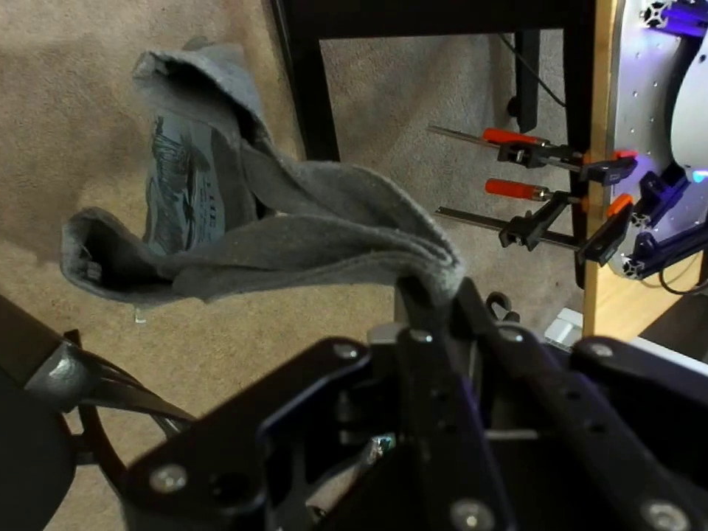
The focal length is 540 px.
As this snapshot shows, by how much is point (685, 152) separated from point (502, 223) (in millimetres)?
213

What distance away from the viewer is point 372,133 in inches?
55.33

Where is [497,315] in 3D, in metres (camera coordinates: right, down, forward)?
(0.502, 0.175, 1.909)

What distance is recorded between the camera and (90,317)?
1114 millimetres

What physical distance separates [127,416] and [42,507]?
57.6 cm

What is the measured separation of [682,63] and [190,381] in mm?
1156

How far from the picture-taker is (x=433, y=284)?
15.2 centimetres

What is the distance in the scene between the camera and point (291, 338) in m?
1.464

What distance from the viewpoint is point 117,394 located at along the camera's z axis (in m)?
0.276

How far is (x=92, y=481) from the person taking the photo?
123.6 cm

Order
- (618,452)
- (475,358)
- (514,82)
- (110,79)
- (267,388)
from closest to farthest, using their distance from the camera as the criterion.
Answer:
(618,452)
(267,388)
(475,358)
(110,79)
(514,82)

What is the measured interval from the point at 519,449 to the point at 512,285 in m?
1.990

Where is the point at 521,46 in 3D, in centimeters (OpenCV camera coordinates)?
(48.3, -63.7, 158.2)

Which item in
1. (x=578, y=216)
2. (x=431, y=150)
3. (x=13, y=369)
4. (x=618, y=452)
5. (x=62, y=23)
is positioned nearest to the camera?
(x=618, y=452)

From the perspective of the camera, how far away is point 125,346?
1.183 metres

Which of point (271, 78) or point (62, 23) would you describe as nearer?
point (62, 23)

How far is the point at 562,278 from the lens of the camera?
2.184 metres

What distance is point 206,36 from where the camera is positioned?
108.1cm

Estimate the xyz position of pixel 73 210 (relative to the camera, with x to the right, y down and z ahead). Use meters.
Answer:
(-0.541, -0.106, 1.029)

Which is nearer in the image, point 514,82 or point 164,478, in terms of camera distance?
point 164,478

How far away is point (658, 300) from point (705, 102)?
35.2 cm

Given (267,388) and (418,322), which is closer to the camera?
(267,388)

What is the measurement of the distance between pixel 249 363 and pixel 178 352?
0.204m
